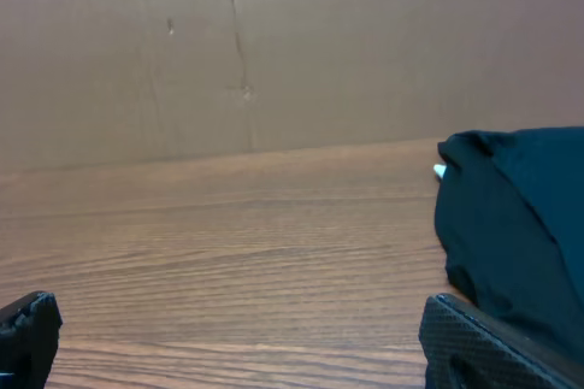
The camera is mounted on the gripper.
Question: How far do the fingertips need to slide left or right to match up with the cloth seen at x=534, y=202? In cm, please. Tell me briefly.
Answer: Close to 29.0 centimeters right.

Question: Quick check: fingertips to the cloth seen at x=534, y=202, along the approach axis, how far? In cm, please. Tell me briefly.
Answer: 26.7 centimeters in the pointing direction.

